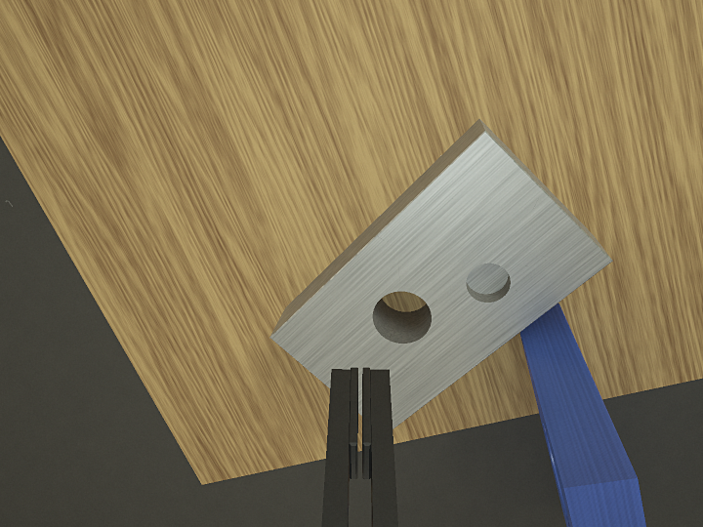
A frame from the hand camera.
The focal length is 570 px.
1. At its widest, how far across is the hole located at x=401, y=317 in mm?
29
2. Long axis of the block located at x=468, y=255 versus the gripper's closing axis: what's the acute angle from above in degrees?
47
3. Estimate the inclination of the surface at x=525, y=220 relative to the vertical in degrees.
90
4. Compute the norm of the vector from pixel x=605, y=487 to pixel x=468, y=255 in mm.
111
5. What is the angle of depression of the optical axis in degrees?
66
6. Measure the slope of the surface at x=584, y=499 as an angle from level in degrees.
0
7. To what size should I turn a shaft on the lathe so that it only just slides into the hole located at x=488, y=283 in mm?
20
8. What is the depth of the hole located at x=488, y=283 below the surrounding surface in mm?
9
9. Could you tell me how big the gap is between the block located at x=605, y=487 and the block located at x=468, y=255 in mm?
6
